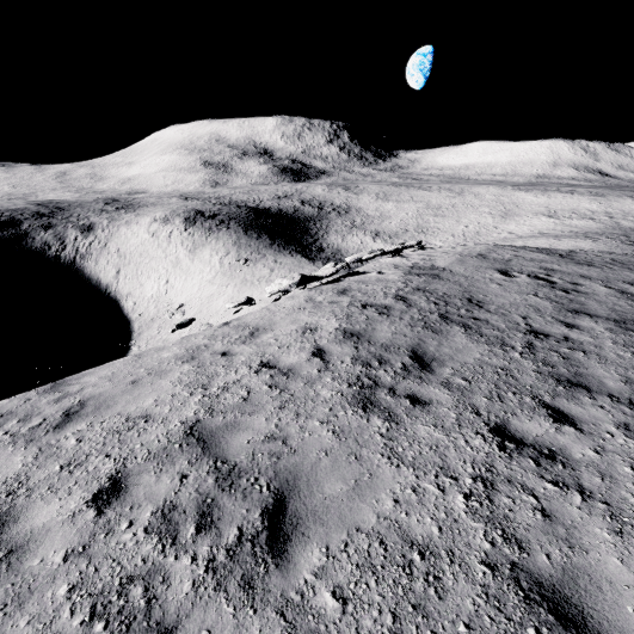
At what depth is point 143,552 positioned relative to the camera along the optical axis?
3.58 metres

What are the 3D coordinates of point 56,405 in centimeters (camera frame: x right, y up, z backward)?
(-425, -145, -648)

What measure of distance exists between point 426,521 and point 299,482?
55.7 inches

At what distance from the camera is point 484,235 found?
235 feet

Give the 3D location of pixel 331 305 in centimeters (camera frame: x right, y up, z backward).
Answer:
(43, 34, -1094)

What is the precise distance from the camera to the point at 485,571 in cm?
324

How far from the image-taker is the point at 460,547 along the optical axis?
3.46 meters

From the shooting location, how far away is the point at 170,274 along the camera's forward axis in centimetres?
6821

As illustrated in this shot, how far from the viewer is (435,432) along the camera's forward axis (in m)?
5.03

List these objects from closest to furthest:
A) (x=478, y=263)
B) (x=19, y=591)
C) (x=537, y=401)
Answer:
1. (x=19, y=591)
2. (x=537, y=401)
3. (x=478, y=263)

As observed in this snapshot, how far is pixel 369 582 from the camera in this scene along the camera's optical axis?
321cm

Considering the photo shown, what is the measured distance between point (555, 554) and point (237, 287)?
199 feet

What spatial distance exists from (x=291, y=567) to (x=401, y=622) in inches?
39.3

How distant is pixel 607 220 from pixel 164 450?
8689 cm

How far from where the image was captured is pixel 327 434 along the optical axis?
5.09 metres

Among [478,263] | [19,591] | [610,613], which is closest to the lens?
[610,613]

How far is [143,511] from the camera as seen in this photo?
402cm

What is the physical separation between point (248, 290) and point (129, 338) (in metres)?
18.9

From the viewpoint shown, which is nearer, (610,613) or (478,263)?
(610,613)

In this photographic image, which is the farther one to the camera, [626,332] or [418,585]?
[626,332]

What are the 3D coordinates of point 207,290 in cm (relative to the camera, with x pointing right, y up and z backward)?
(-1774, 426, -6311)

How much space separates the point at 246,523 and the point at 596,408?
5086mm

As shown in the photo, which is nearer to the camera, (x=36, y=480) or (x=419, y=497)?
(x=419, y=497)
